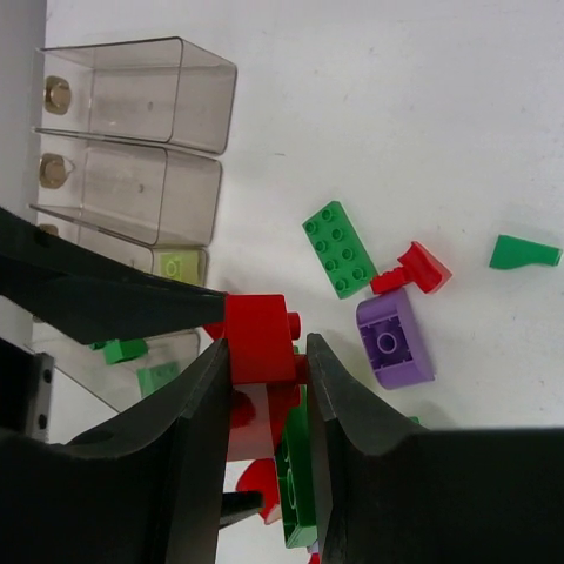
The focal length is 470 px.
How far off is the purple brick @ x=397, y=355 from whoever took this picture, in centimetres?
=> 29.1 cm
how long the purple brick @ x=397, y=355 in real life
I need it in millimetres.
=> 58 mm
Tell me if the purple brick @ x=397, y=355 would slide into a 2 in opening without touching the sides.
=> Yes
